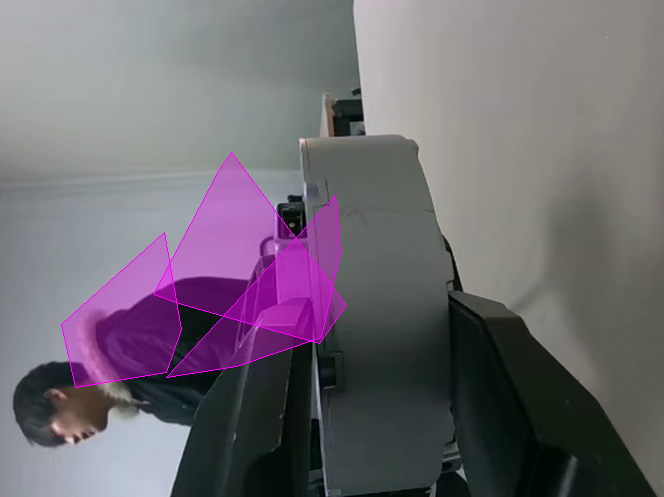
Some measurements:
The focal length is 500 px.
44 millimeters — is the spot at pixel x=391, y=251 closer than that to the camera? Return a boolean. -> False
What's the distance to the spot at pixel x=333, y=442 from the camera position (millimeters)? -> 97
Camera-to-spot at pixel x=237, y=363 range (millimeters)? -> 73
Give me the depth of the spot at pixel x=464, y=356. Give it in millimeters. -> 85
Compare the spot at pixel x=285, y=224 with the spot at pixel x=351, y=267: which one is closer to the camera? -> spot at pixel x=351, y=267
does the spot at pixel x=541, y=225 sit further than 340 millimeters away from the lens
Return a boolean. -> False
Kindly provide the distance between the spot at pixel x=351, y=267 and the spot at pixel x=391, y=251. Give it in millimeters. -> 8
